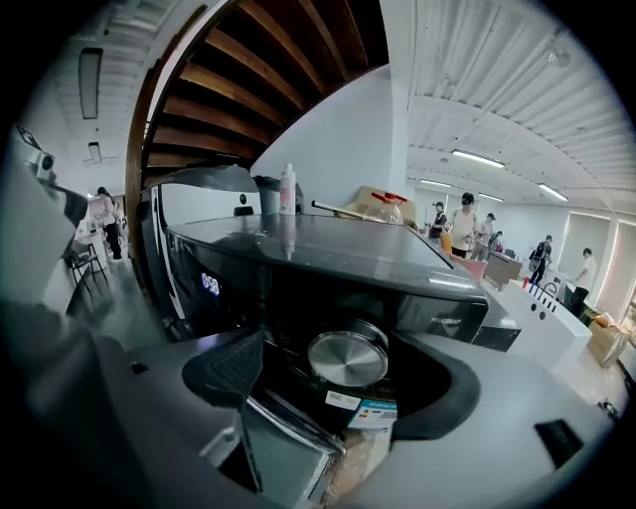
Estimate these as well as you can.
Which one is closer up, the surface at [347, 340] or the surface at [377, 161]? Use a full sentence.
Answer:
Of the surface at [347, 340] and the surface at [377, 161], the shallower in depth is the surface at [347, 340].
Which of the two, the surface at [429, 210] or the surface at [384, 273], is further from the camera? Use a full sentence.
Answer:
Comparing the surface at [384, 273] and the surface at [429, 210], the more distant object is the surface at [429, 210].
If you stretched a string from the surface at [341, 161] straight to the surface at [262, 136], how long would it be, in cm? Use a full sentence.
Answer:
The direct distance between the surface at [341, 161] and the surface at [262, 136] works out to 93 centimeters.
